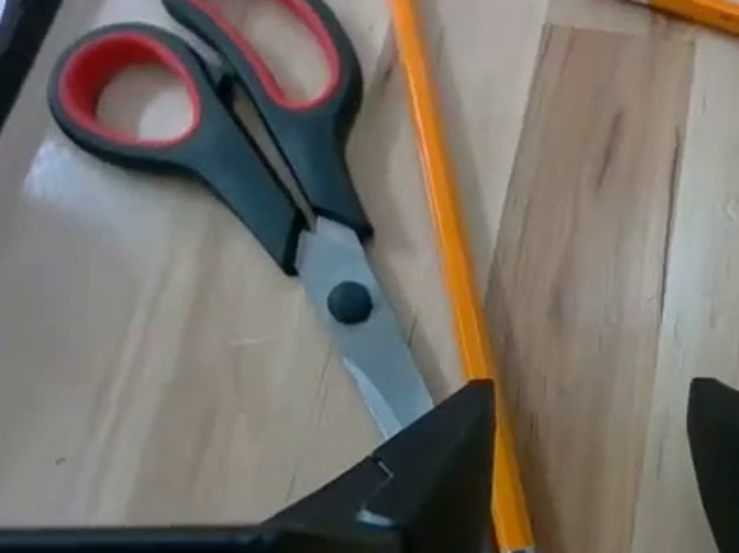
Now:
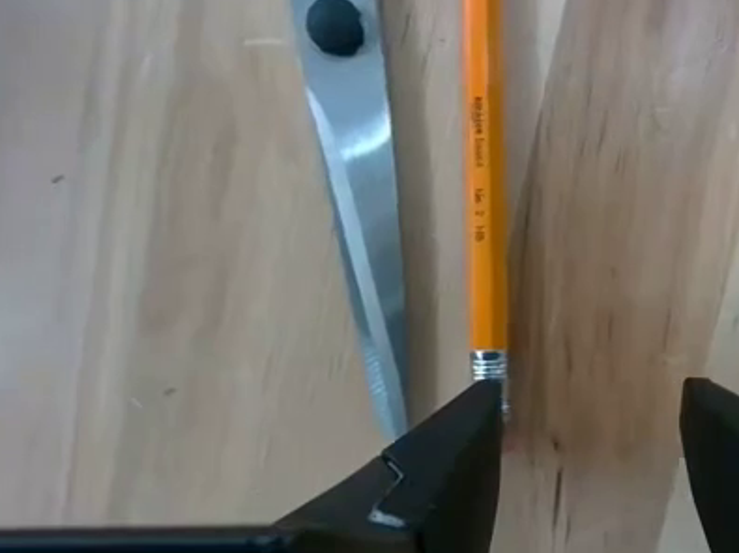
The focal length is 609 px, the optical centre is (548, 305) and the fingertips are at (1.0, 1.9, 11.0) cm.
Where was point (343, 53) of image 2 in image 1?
[357, 320]
